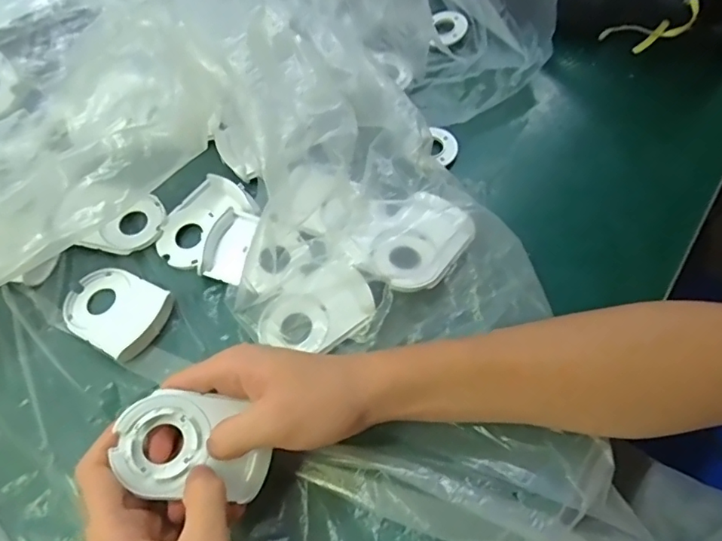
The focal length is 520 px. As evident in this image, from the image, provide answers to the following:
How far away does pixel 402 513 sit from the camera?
308 millimetres

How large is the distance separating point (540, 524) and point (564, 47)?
420mm

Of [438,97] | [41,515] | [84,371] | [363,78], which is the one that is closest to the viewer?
[41,515]

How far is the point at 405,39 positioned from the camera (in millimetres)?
461

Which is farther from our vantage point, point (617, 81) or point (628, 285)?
point (617, 81)

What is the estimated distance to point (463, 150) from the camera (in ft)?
1.45

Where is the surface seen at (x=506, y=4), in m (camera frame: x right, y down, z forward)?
(0.133, -0.243, 0.481)

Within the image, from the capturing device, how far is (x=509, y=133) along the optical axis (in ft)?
1.48

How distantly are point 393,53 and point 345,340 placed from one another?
0.27 m

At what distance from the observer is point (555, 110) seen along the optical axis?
0.47 meters

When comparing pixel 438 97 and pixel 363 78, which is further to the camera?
pixel 438 97

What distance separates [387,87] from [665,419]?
29.6 cm

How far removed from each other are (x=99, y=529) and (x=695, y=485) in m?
0.51

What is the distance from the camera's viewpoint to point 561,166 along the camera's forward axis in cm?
43.7

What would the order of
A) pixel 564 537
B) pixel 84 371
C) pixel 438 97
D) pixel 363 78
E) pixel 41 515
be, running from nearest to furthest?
pixel 564 537 < pixel 41 515 < pixel 84 371 < pixel 363 78 < pixel 438 97

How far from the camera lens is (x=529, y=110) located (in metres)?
0.47

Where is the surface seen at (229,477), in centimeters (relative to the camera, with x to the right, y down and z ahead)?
(-7.6, 11.9, 30.3)

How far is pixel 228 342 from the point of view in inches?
14.78

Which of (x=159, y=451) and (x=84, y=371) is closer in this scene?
(x=159, y=451)

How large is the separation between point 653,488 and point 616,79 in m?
0.38

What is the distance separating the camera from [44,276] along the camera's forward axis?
1.360 ft

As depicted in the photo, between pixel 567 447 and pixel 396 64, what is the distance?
35.1 cm

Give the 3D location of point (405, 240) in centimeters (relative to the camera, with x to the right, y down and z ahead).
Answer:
(3.4, -2.2, 39.7)
